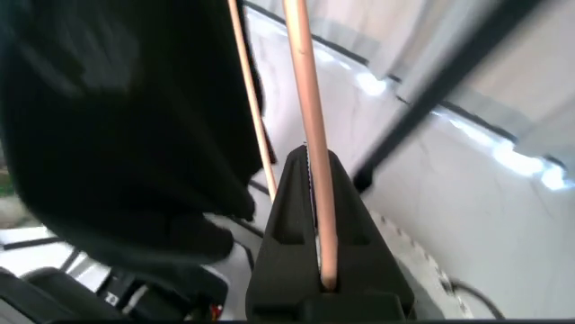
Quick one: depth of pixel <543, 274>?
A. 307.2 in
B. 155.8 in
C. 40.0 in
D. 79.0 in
C. 40.0 in
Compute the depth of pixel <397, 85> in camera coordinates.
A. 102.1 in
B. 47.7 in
B. 47.7 in
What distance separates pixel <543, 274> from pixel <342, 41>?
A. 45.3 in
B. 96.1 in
A. 45.3 in
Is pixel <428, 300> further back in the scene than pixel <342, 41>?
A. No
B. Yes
A. No
